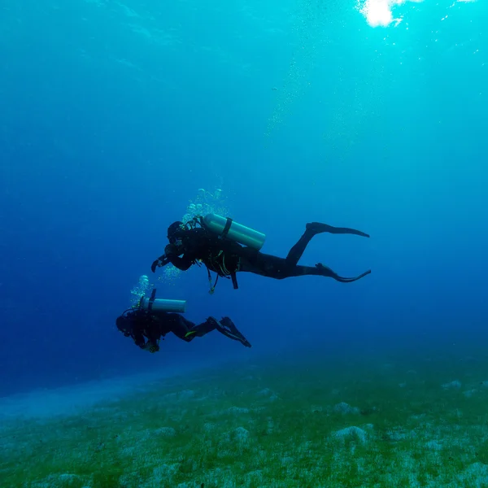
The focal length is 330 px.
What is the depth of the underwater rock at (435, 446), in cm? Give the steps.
Edges: (426, 443), (442, 447)
Actual size: about 29.5 cm
Size in the image = sqrt((442 - 426)^2 + (447 - 443)^2) = 16 px
Depth = focal length * actual size / size in the image = 330 * 29.5 / 16 = 608.4 cm
